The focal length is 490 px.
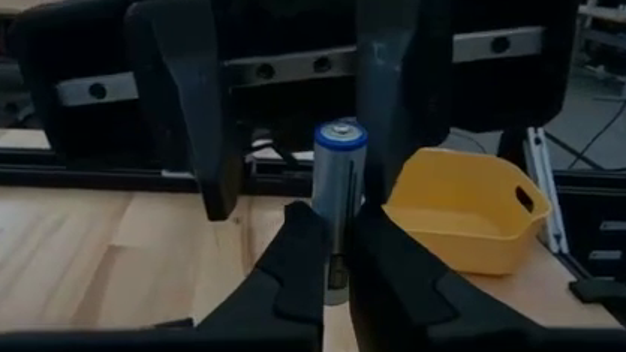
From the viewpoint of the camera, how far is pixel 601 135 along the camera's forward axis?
10.884ft

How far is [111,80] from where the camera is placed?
0.16 metres

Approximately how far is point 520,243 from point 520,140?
0.18 metres

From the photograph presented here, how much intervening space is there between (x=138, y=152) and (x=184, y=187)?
41.8 cm

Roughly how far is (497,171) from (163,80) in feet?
1.65

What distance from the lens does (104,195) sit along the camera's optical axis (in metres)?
0.57

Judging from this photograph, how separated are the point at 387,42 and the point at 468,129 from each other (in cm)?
6.0

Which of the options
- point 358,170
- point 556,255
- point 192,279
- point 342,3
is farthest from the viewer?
point 556,255

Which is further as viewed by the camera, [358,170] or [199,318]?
[199,318]

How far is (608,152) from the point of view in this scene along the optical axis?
3.07m

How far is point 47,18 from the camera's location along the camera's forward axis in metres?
0.15

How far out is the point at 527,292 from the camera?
0.48 m

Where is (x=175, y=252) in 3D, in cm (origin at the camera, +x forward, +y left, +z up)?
(48.0, 13.7, -7.5)

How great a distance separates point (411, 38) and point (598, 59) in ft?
16.86

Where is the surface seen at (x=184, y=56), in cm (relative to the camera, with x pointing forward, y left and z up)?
(13.7, 3.7, 3.5)

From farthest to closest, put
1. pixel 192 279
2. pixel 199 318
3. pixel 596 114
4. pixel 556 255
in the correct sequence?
1. pixel 596 114
2. pixel 556 255
3. pixel 192 279
4. pixel 199 318

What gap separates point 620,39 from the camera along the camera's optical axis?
4.32 m

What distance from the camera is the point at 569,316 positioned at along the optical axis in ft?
1.49

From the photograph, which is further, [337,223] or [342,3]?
[342,3]

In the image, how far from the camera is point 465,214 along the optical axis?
1.960 ft

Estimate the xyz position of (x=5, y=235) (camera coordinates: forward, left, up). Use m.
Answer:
(0.474, 0.310, -0.061)

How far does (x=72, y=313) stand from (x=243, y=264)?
0.15m
